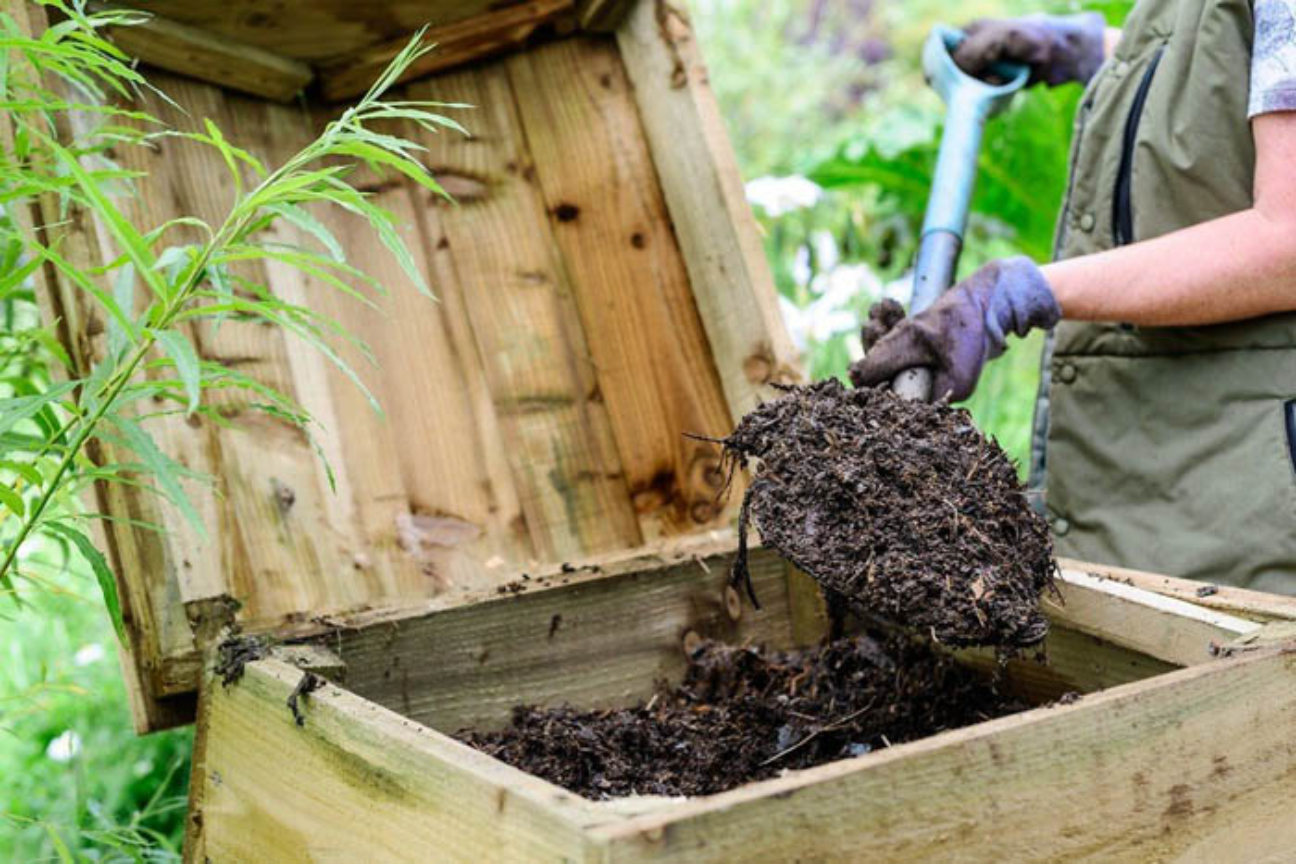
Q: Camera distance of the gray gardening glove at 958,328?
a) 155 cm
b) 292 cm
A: a
